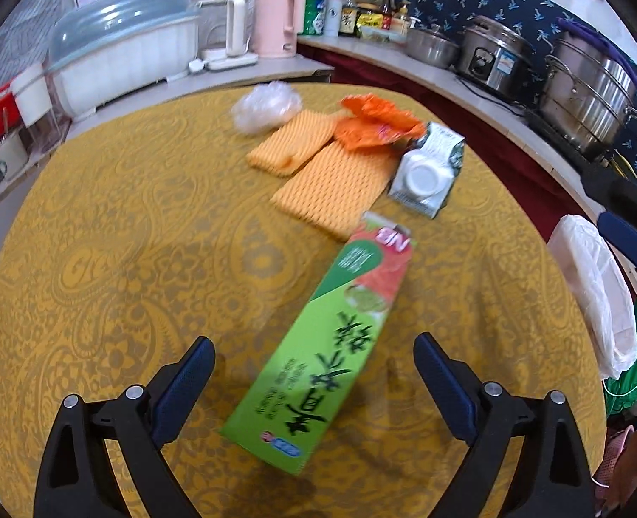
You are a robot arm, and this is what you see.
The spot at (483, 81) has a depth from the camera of 53.9 centimeters.
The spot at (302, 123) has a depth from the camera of 25.5 centimeters.
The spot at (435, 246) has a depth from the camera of 19.4 centimeters.
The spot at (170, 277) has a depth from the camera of 15.6 centimeters.
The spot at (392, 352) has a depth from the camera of 14.5 centimeters.
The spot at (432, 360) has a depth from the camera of 9.2 centimeters.
